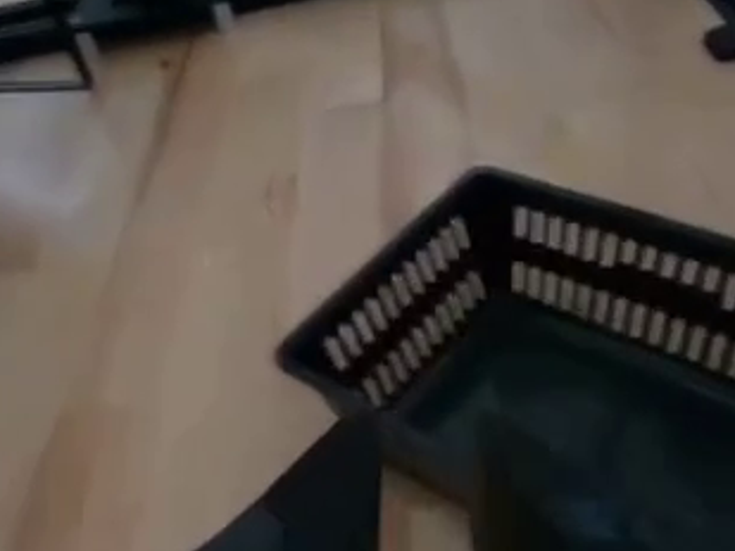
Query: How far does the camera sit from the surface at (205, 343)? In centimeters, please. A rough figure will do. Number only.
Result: 32
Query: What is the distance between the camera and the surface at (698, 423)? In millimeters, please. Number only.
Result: 249
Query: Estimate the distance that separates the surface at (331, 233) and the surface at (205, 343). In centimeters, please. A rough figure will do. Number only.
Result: 8
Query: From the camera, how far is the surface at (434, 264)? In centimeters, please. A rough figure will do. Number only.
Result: 28
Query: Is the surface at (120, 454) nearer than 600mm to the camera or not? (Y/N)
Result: Y
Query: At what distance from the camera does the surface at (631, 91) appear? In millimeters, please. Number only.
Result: 408
